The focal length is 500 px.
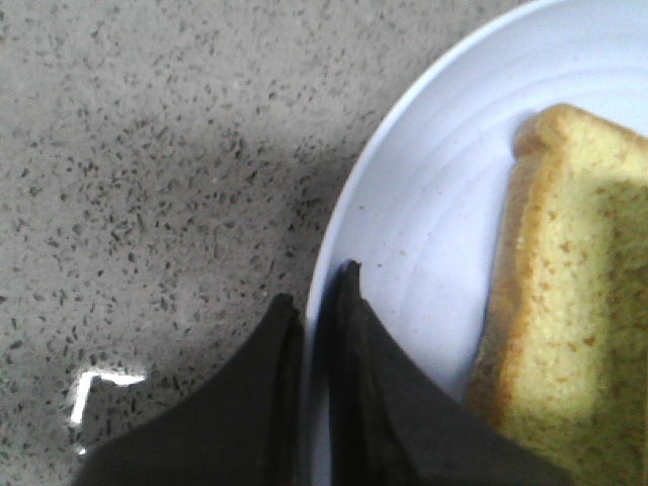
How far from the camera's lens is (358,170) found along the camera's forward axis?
13.5 centimetres

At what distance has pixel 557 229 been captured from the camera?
0.14 metres

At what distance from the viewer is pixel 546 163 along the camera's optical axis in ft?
0.47

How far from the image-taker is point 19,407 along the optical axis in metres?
0.14

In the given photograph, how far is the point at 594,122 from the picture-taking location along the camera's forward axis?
14.4 centimetres

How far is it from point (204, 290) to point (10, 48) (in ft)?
0.31

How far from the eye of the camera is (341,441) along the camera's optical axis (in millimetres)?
95

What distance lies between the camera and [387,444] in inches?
2.64

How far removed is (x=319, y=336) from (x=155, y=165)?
74mm

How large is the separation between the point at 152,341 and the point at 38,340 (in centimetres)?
3.1

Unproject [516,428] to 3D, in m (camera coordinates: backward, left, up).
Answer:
(-0.128, -0.049, -0.053)

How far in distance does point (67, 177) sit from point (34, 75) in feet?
0.11

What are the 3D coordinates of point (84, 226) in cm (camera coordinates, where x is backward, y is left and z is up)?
(-14.6, 7.0, -0.2)

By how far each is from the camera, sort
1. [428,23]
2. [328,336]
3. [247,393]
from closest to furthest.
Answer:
1. [247,393]
2. [328,336]
3. [428,23]

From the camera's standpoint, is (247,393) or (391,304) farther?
(391,304)

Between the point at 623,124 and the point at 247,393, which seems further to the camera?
the point at 623,124

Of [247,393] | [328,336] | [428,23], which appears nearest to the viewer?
[247,393]

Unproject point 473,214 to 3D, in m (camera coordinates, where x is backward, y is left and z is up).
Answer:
(-0.162, -0.048, 0.002)

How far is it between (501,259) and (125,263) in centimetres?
11.2

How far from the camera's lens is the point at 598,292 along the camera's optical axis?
0.442 ft

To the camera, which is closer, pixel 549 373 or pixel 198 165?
pixel 549 373

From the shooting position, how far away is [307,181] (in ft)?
0.51

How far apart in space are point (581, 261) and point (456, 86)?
0.200 ft
